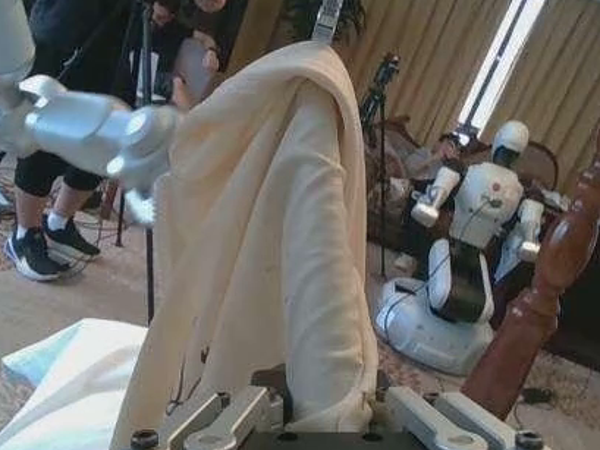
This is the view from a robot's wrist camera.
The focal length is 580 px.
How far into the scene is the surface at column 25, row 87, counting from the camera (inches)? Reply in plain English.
The estimated depth of the surface at column 25, row 87 from the camera is 25.1 inches.
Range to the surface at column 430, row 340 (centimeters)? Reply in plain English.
Along the camera's viewing axis, the surface at column 430, row 340 is 251.1 centimeters out.
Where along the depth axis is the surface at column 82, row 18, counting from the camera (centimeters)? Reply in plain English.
The surface at column 82, row 18 lies at roughly 176.9 centimeters from the camera.
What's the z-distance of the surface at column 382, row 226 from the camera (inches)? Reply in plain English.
Along the camera's viewing axis, the surface at column 382, row 226 is 149.9 inches out.
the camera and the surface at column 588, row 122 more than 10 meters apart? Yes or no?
No.
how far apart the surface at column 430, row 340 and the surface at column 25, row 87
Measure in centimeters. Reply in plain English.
The surface at column 430, row 340 and the surface at column 25, row 87 are 217.3 centimeters apart.
